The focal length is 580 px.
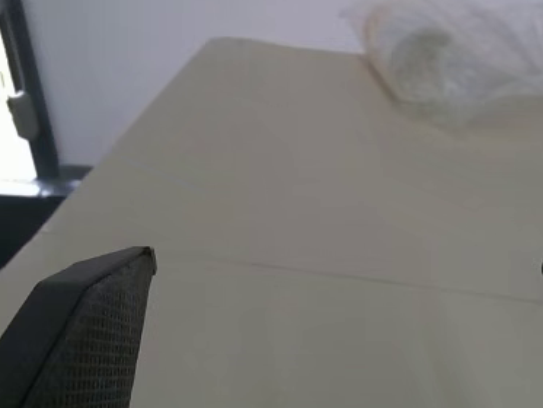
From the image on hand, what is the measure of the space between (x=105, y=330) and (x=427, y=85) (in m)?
0.476

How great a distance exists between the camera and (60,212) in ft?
1.214

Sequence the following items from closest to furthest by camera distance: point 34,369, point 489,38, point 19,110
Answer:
point 34,369 < point 489,38 < point 19,110

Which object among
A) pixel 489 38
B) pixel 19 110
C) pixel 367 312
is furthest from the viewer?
pixel 19 110

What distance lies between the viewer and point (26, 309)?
0.072 meters

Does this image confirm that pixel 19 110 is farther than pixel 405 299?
Yes

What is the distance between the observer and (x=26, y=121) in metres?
1.028

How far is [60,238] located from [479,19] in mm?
435

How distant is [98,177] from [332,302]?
0.661 ft

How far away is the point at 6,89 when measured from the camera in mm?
1010

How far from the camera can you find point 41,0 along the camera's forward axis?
92.8 cm

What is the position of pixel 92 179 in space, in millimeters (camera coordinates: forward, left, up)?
(407, 124, 16)

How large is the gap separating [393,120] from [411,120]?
0.053ft

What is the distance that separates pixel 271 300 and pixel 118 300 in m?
0.220

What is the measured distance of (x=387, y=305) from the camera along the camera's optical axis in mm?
300

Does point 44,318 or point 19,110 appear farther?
point 19,110

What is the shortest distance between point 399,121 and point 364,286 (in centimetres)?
23.9

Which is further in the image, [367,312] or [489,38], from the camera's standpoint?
[489,38]

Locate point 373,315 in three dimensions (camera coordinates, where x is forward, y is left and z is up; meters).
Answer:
(0.293, -0.053, -0.058)

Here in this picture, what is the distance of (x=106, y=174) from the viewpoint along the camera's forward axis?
1.357ft

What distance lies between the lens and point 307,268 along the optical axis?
32.5cm

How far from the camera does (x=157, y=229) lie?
357 mm

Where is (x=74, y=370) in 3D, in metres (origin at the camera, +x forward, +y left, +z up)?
(0.069, 0.023, -0.020)
